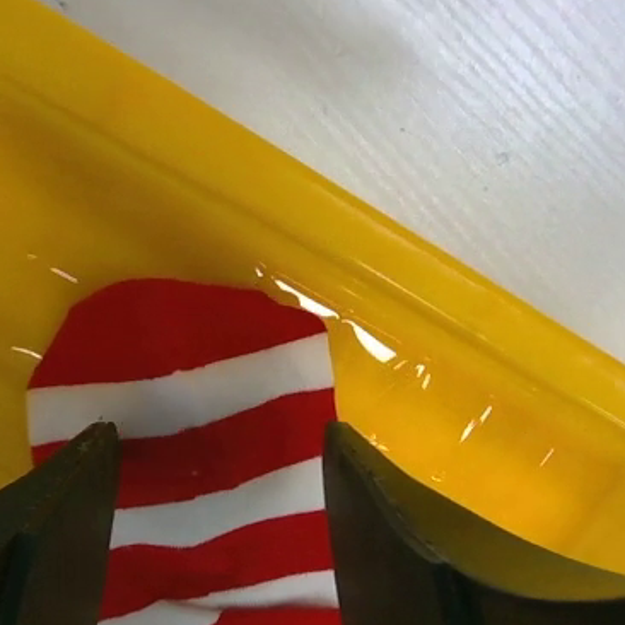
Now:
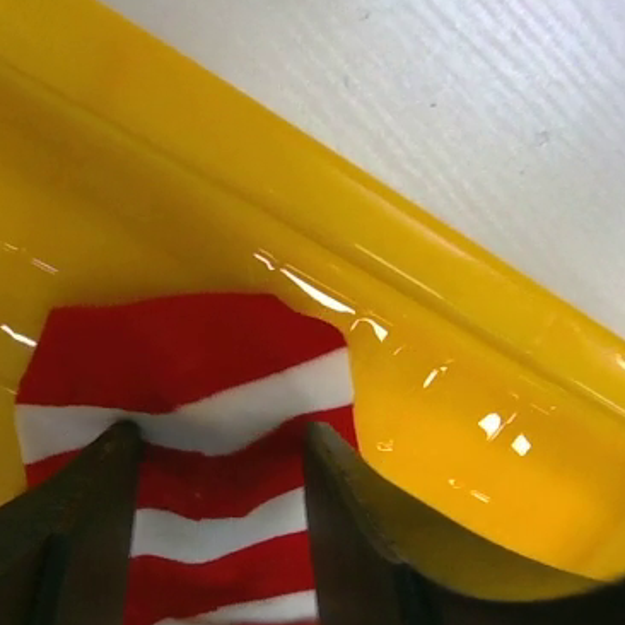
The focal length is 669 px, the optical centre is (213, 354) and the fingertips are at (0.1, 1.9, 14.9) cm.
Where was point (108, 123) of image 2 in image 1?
[118, 146]
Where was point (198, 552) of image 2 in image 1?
[189, 535]
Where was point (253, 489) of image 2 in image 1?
[244, 468]
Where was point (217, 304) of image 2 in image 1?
[212, 302]
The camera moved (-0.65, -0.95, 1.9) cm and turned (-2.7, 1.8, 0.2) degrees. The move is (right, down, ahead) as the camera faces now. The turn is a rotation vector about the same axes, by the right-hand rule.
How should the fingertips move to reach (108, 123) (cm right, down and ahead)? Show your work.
Same point in image 1: (118, 146)
Lens distortion: small
Corrected for the turn = (118, 146) rotated by (2.7, -1.8, -0.2) degrees = (94, 110)
Disparity in x = 94 − 108 = -14 px
Pixels from centre = 94 − 213 = -119 px
Depth = (focal length × move right − pixels from centre × move ahead) ÷ disparity = (669 × (-0.65) − (-119) × 1.9) ÷ (-14) = (-434.85 − (-226.1)) ÷ (-14) = -208.75 ÷ (-14) = 14.9 cm
Right of the camera = (x − centre x) × depth ÷ focal length = (108 − 213) × 14.9 ÷ 669 = -2.3 cm
Down from the camera = (y − centre y) × depth ÷ focal length = (123 − 354) × 14.9 ÷ 669 = -5.1 cm
Offset = (right, down, depth) − fingertips = (-2.3, -5.1, 14.9) − (0.1, 1.9, 14.9) = (-2.4, -7.0, 0.0) cm
Would the fingertips close on that exact spot? no
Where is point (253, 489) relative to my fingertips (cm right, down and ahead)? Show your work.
Same point in image 1: (244, 468)
Lens distortion: small
Corrected for the turn = (244, 468) rotated by (2.7, -1.8, -0.2) degrees = (223, 436)
Disparity in y = 436 − 489 = -53 px
Pixels from centre = 436 − 354 = 82 px
Depth = (focal length × move down − pixels from centre × move ahead) ÷ disparity = (669 × (-0.95) − 82 × 1.9) ÷ (-53) = (-635.55 − 155.8) ÷ (-53) = -791.35 ÷ (-53) = 14.9 cm
Right of the camera = (x − centre x) × depth ÷ focal length = (253 − 213) × 14.9 ÷ 669 = 0.9 cm
Down from the camera = (y − centre y) × depth ÷ focal length = (489 − 354) × 14.9 ÷ 669 = 3.0 cm
Offset = (right, down, depth) − fingertips = (0.9, 3.0, 14.9) − (0.1, 1.9, 14.9) = (0.8, 1.1, 0.0) cm
Would the fingertips close on that exact spot? yes
